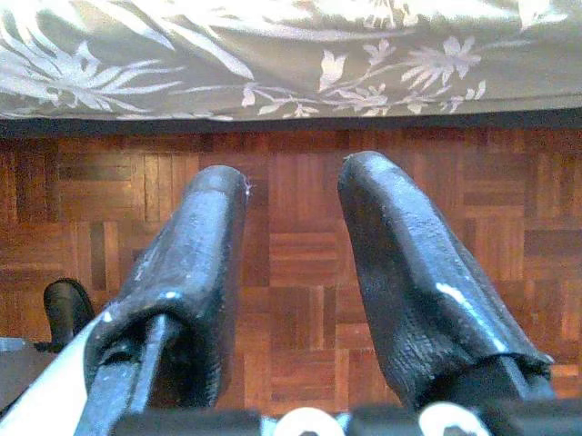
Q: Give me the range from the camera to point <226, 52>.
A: 351mm
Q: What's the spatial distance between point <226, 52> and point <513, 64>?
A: 305mm
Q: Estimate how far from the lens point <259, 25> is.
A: 324mm
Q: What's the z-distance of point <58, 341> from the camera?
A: 649mm
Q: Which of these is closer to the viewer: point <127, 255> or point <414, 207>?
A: point <414, 207>
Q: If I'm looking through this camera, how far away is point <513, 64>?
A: 393mm
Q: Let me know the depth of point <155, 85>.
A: 404mm
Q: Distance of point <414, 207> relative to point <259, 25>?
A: 309mm
